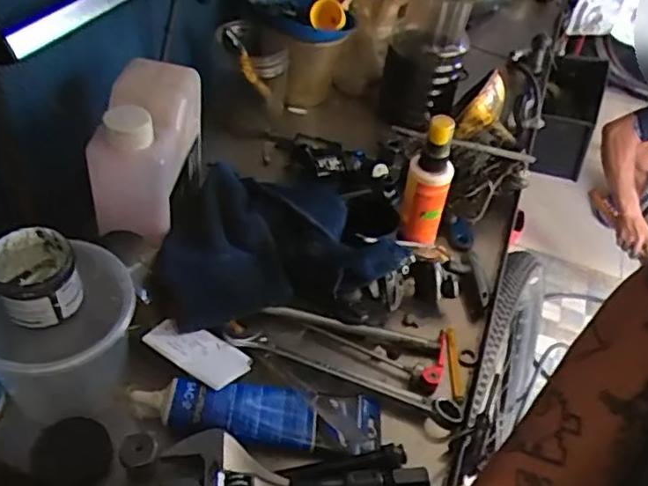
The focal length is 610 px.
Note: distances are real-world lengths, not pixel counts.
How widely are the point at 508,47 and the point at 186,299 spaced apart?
3.132 ft

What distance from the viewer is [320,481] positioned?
455mm

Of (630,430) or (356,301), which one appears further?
(356,301)

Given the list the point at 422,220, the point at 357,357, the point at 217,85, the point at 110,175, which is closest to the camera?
the point at 110,175

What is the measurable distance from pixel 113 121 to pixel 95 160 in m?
0.04

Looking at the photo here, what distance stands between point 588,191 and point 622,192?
293mm

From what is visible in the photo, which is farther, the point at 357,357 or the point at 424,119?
the point at 424,119

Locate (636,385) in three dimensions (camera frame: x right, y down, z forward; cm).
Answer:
(17.1, 7.8, 33.5)

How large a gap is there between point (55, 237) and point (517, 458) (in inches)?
12.86

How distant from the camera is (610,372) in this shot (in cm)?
34.1

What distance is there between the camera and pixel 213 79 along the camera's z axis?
0.73 m

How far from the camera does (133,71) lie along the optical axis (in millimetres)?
505

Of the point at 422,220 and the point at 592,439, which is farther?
the point at 422,220

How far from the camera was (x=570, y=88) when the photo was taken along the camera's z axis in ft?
4.38

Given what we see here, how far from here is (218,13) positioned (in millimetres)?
676

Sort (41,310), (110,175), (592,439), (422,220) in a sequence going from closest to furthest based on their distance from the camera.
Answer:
1. (592,439)
2. (41,310)
3. (110,175)
4. (422,220)

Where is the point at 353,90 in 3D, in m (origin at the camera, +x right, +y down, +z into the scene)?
(0.042, -0.218, 0.872)

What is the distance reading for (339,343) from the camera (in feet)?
1.85

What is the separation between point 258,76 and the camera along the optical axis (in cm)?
71.9

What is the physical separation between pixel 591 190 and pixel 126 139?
1914mm

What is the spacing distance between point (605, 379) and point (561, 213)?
186.0 centimetres

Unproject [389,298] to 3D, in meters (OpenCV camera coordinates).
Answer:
(0.062, 0.052, 0.582)

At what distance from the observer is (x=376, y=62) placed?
34.25 inches
